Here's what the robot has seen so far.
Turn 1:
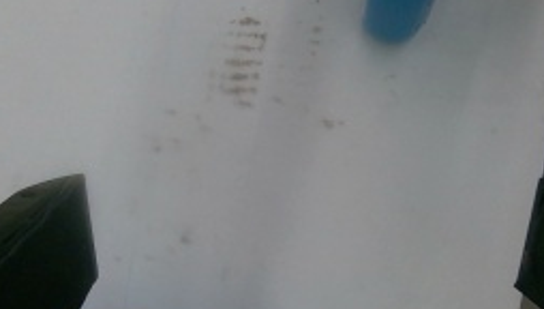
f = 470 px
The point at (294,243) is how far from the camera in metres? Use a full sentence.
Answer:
In camera coordinates, the point at (294,243) has a depth of 0.358 m.
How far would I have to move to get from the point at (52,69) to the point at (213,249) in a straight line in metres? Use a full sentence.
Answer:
The Euclidean distance from the point at (52,69) to the point at (213,249) measures 0.203 m.
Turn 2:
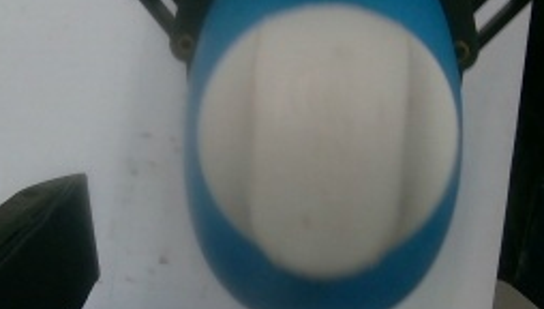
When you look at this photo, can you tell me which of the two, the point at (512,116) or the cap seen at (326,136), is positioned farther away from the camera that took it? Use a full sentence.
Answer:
Of the point at (512,116) and the cap seen at (326,136), the one sitting further away is the point at (512,116).
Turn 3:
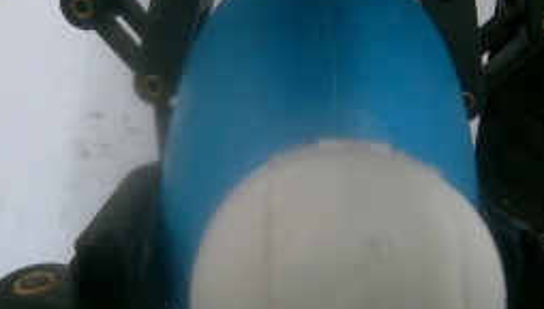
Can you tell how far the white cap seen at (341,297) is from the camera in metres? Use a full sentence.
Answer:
The white cap seen at (341,297) appears at a camera distance of 0.048 m.
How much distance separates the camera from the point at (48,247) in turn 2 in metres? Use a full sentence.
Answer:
Seen from the camera, the point at (48,247) in turn 2 lies at a depth of 0.076 m.
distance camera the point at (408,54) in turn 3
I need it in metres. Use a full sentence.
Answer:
The distance from the camera to the point at (408,54) in turn 3 is 0.064 m.
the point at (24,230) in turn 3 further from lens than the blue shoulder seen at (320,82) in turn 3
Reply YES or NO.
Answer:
YES
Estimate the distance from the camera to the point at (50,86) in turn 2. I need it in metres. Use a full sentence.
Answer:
Along the camera's viewing axis, the point at (50,86) in turn 2 is 0.392 m out.
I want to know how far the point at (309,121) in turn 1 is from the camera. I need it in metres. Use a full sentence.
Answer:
The point at (309,121) in turn 1 sits 0.366 m from the camera.
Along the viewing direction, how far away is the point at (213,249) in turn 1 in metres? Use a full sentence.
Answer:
The point at (213,249) in turn 1 lies at roughly 0.363 m from the camera.
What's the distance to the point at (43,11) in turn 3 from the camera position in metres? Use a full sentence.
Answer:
The camera depth at the point at (43,11) in turn 3 is 0.357 m.
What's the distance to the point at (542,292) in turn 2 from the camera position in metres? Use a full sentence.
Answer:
Looking through the camera, the point at (542,292) in turn 2 is about 0.088 m away.
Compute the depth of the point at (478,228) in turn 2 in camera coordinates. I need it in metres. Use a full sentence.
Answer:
In camera coordinates, the point at (478,228) in turn 2 has a depth of 0.357 m.
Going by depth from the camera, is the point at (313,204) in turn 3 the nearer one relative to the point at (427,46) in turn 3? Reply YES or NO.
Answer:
YES
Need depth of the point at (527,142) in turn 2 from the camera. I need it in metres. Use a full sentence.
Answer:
The point at (527,142) in turn 2 sits 0.467 m from the camera.
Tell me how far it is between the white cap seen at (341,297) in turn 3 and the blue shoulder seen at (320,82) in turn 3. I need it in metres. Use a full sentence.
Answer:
The distance of the white cap seen at (341,297) in turn 3 from the blue shoulder seen at (320,82) in turn 3 is about 0.025 m.
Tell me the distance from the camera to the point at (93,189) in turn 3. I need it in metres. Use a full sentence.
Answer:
The distance between the lens and the point at (93,189) in turn 3 is 0.354 m.
